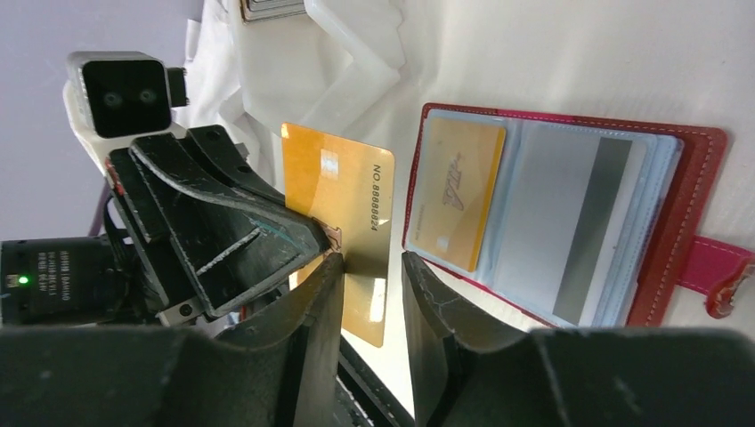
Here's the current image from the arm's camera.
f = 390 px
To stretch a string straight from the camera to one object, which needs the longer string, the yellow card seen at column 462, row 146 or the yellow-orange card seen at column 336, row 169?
the yellow card

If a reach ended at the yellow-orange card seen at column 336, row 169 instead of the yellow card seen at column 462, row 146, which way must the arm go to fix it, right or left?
right

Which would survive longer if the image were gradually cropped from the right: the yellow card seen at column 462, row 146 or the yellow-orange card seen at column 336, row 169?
the yellow-orange card

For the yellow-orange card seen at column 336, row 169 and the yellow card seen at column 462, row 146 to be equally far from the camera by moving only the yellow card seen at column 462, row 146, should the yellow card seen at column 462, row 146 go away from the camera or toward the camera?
toward the camera

